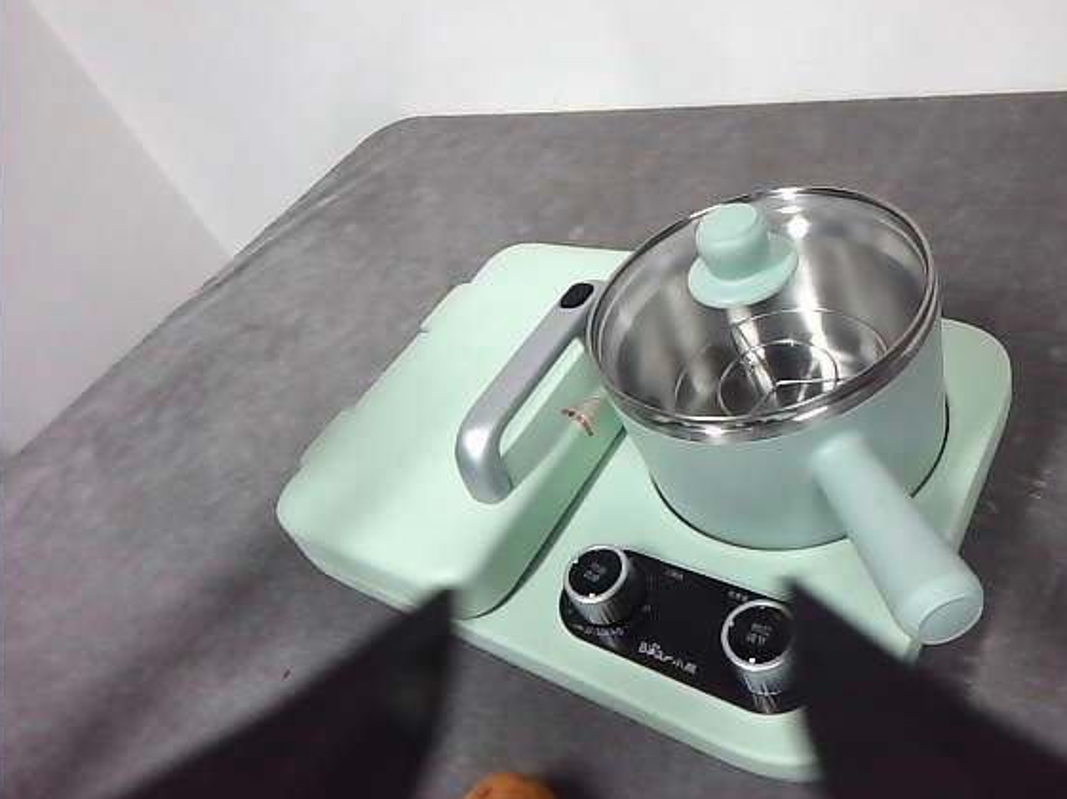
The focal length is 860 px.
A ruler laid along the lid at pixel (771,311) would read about 15.3 cm.
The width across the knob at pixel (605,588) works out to 3.2 cm.
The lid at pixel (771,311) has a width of 9.9 cm.
